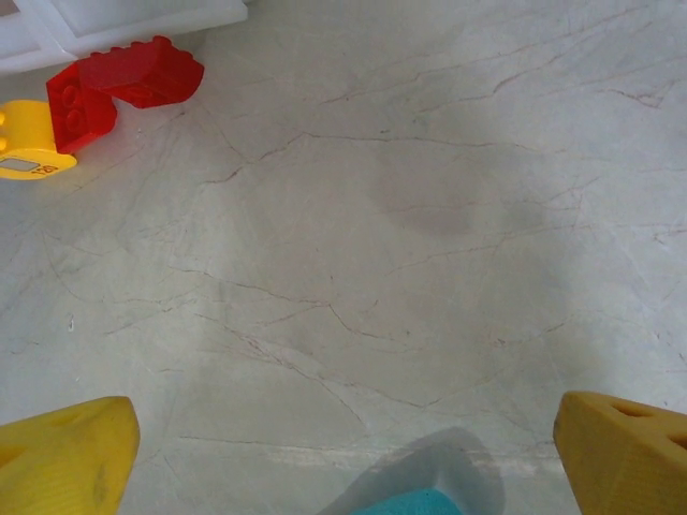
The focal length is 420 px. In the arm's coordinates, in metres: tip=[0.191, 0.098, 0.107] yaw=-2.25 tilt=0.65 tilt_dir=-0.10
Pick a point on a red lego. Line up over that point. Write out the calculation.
Red lego: at (151, 74)
Spot straight below the gripper: (431, 353)
Offset right in the picture ≈ -0.134 m
Offset up in the picture ≈ 0.142 m
Picture right, in the arm's axes = (cos(yaw), sin(yaw)) = (cos(-2.25), sin(-2.25)) = (-0.628, -0.778)
Picture up, in the arm's axes = (-sin(yaw), cos(yaw)) = (0.778, -0.628)
Move = offset right × picture right + offset up × picture up = -0.134 × (-0.628, -0.778) + 0.142 × (0.778, -0.628) = (0.195, 0.015) m
New position = tip + move = (0.191, 0.098) + (0.195, 0.015) = (0.386, 0.113) m
Distance to move = √(0.195² + 0.015²) = 0.196 m
Lined up to begin with (within 0.02 m)? 0.196 ≥ 0.02, so no
